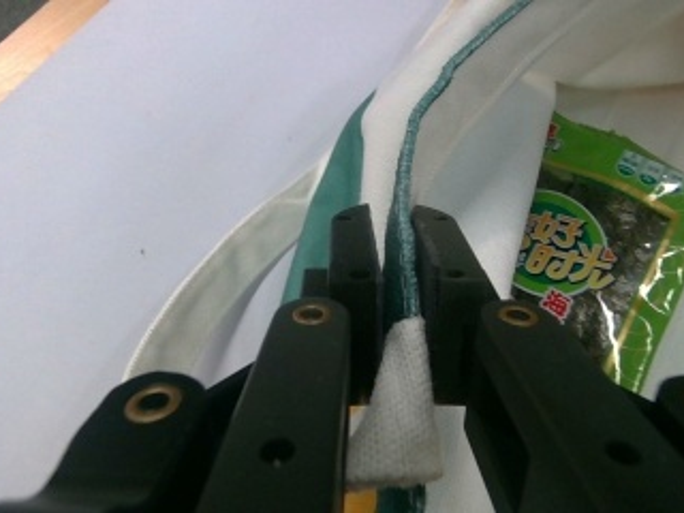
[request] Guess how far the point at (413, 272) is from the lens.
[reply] Around 9.9 centimetres.
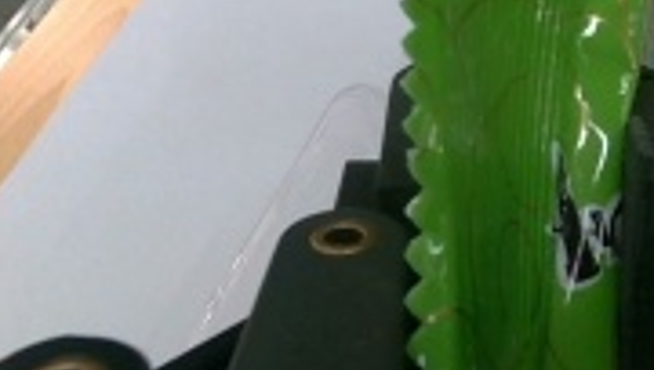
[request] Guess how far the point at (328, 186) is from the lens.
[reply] Around 35.8 centimetres.
